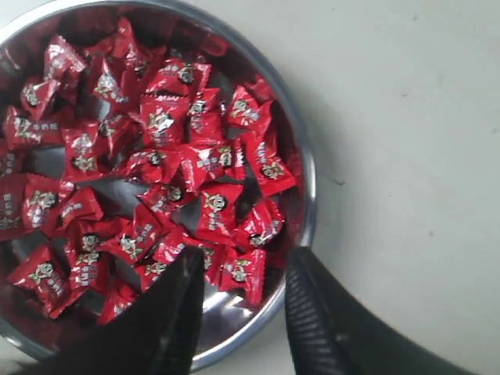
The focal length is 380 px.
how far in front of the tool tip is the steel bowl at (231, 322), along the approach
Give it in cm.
~9.3 centimeters.
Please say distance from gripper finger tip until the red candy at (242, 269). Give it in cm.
~11.7 centimeters.
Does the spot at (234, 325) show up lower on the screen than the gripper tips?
Yes.
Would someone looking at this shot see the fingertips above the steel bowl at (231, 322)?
Yes.
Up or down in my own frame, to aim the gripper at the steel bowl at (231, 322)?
Down.
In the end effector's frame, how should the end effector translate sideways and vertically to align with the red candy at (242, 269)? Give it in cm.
0.2 centimeters to the left / 6.6 centimeters down.
